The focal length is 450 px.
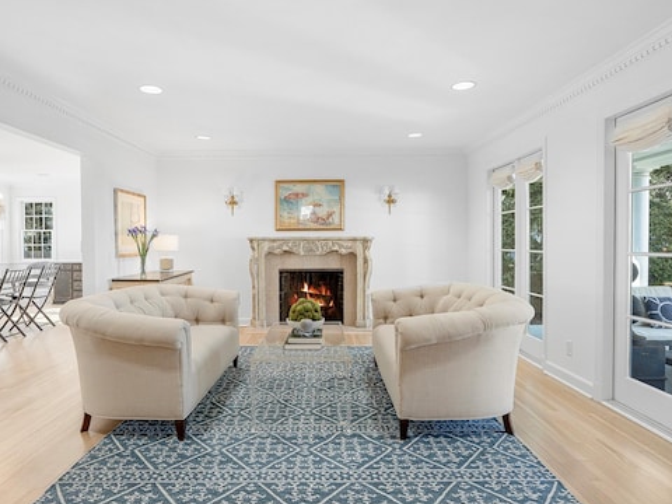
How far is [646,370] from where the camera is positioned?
10.4ft

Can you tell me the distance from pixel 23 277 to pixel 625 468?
21.0ft

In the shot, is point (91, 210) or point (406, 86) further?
point (91, 210)

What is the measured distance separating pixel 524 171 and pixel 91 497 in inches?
177

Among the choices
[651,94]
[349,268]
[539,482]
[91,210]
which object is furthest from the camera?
[349,268]

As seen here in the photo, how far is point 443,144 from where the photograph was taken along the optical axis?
6158 millimetres

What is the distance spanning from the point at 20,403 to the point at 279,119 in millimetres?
3421

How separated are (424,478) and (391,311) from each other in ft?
6.00

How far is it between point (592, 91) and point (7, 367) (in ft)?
18.7

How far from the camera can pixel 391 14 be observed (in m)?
2.52

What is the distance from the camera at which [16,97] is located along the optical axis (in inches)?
133

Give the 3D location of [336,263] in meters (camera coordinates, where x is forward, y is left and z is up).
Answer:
(6.46, 0.00, -0.17)

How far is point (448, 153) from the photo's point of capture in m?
6.55

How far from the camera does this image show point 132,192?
5.56 metres

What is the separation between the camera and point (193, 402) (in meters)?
2.81

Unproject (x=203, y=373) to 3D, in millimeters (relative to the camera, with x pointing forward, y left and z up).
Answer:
(2995, 901, -822)

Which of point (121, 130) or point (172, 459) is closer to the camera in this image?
point (172, 459)

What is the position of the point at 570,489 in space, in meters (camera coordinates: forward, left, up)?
(2.25, -1.14, -1.16)

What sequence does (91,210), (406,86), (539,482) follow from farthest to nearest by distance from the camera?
(91,210) > (406,86) > (539,482)

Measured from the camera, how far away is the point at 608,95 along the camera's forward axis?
339 cm

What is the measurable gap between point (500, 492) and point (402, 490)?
0.47 meters

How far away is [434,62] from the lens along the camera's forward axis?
324cm
